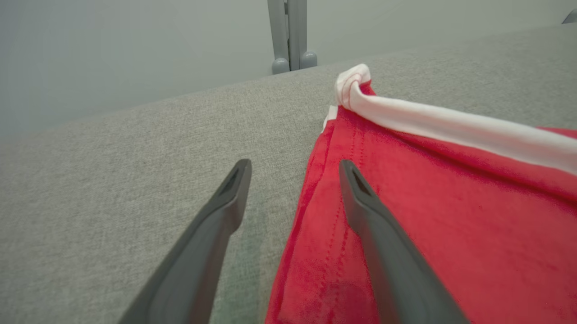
Give me the depth of point <96, 256>. [cm] Number only. -> 10.3
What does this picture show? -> A gripper is held over a red cloth with a white edge, which lies on a grey surface.
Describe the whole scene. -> A red piece of fabric with a white band along its top edge lies on the right side of a grey, textured surface. Two dark gripper fingers reach in from the bottom, one over the bare surface and one over the fabric. Behind the surface is a plain pale grey background with upright metal parts near the top middle.
Which would the camera see as farther away: point <240, 300> or point <190, 48>? -> point <190, 48>
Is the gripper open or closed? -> The gripper is open.
Of point <57, 139> and point <92, 183>, which lies nearer to the camera? -> point <92, 183>
What's the range from the camera to the point @ <295, 36>, in cm? Number only. -> 46.0
